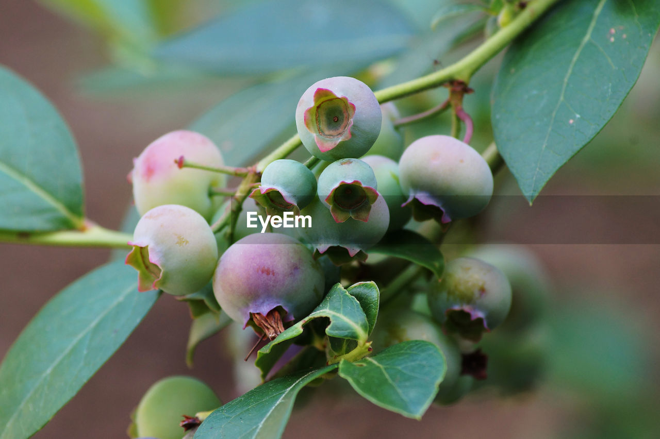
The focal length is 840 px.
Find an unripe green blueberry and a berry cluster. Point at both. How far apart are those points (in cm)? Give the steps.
Unripe green blueberry: pixel (267, 281), depth: about 9.7 cm
Berry cluster: pixel (334, 229), depth: about 9.7 cm
Offset in the image plane: about 1.0 cm
Depth offset = 9.7 - 9.7 = 0.0 cm
Straight-line distance = sqrt(offset in the image plane^2 + depth offset^2) = sqrt(1.0^2 + 0.0^2) = 1.0 cm
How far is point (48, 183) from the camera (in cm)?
15.0
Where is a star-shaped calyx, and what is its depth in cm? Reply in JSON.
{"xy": [329, 118], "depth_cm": 9.5}
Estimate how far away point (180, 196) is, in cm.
11.1
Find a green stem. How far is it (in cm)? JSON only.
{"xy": [212, 168], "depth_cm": 10.6}
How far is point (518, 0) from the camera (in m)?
0.126
